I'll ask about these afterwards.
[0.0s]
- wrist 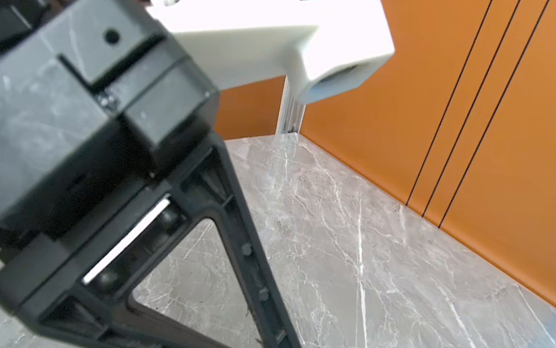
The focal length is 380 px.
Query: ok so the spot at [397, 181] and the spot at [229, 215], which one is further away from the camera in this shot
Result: the spot at [397, 181]
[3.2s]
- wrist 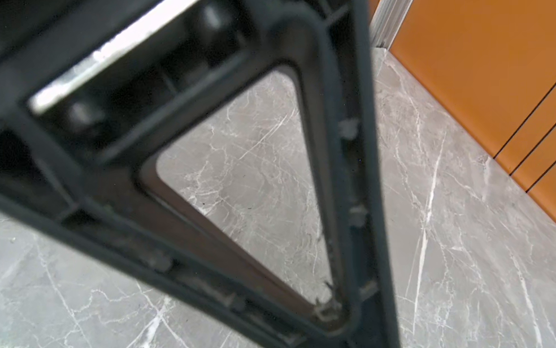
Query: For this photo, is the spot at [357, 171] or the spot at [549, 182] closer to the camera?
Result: the spot at [357, 171]
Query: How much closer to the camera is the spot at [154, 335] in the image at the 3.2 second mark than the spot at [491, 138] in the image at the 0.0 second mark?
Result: 13.3 inches
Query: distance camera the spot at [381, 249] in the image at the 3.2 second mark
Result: 2.7 inches
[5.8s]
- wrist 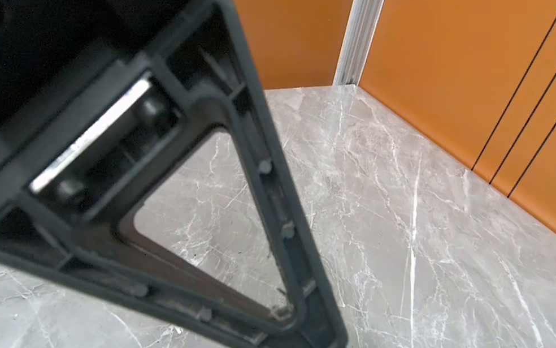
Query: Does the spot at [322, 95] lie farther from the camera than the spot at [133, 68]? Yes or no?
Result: yes
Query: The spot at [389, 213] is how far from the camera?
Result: 19.1 inches
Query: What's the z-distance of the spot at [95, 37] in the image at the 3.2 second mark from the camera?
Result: 1.9 inches
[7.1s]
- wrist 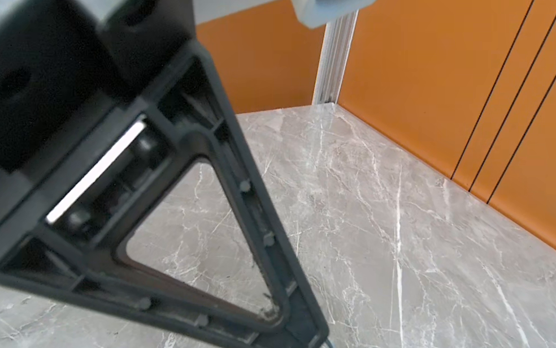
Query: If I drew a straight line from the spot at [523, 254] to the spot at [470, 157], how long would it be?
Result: 7.6 inches
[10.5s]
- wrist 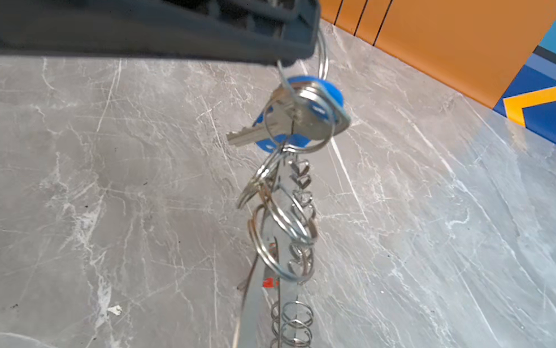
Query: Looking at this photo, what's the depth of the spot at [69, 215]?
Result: 10.2 inches
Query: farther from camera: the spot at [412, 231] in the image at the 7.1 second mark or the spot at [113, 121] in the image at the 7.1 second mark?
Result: the spot at [412, 231] in the image at the 7.1 second mark
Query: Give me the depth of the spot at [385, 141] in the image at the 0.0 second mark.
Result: 29.4 inches
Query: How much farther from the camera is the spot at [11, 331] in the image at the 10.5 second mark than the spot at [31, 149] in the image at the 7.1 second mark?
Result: 4.7 inches
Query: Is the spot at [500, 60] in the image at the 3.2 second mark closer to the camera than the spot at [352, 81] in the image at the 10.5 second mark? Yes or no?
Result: no
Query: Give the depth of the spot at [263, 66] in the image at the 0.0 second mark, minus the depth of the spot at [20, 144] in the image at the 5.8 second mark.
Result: 2.7 inches
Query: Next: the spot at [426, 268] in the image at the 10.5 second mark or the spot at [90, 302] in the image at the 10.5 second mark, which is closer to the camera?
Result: the spot at [90, 302] in the image at the 10.5 second mark
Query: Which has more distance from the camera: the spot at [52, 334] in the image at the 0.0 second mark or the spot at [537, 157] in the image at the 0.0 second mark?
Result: the spot at [537, 157] in the image at the 0.0 second mark
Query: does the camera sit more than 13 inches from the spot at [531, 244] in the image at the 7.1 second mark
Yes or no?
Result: yes
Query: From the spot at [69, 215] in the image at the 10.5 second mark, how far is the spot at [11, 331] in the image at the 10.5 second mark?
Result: 3.2 inches
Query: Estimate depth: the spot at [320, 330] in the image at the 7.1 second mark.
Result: 4.0 inches
